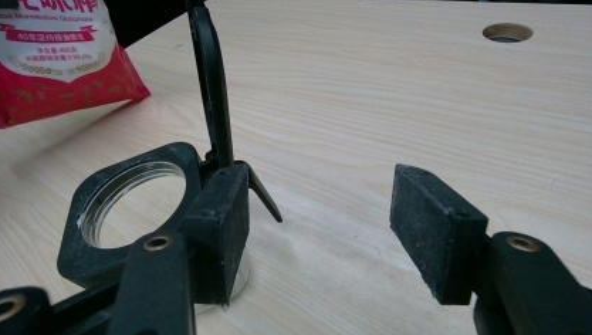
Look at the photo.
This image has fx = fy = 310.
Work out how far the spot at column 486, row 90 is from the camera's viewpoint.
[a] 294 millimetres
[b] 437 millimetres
[a] 294 millimetres
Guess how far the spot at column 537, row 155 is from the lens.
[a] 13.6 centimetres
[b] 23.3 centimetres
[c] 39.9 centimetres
[b] 23.3 centimetres
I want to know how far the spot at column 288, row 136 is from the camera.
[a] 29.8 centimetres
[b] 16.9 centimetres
[a] 29.8 centimetres
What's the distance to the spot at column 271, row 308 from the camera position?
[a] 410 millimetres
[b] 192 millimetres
[b] 192 millimetres
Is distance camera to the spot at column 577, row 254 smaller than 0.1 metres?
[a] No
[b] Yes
[a] No
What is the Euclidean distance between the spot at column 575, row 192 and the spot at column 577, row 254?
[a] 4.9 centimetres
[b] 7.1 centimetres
[a] 4.9 centimetres
